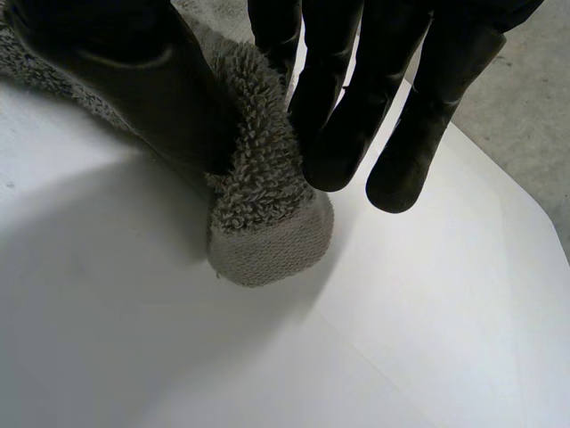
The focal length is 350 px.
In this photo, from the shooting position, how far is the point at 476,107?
55.9 centimetres

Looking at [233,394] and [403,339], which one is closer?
[233,394]

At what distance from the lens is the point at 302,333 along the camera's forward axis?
13.2 cm

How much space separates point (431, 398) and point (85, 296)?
0.142 m

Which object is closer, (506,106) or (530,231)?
(530,231)

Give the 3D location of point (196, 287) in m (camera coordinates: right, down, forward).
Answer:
(-0.029, 0.026, 0.117)

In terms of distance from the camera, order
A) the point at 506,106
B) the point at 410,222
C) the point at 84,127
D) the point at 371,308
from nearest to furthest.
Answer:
the point at 84,127 → the point at 371,308 → the point at 410,222 → the point at 506,106

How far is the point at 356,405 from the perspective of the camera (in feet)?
0.414

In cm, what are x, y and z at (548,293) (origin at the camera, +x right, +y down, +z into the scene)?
(24.5, 7.6, 31.9)

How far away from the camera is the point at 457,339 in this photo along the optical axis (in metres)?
0.188

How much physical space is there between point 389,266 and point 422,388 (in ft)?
0.203

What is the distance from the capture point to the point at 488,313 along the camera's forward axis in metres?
0.225

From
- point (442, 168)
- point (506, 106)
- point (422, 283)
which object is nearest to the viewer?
point (422, 283)

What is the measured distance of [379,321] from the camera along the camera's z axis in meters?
0.161

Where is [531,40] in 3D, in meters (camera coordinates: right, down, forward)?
(0.355, -0.243, 0.495)

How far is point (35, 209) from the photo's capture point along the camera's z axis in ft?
0.333

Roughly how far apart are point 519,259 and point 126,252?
0.351 meters

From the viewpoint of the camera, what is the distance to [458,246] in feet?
0.849

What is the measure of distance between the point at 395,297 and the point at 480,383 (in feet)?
0.200

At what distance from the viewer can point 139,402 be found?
90 millimetres

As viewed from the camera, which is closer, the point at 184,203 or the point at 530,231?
the point at 184,203

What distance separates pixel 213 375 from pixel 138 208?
2.38 inches

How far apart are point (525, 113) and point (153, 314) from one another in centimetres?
62.1
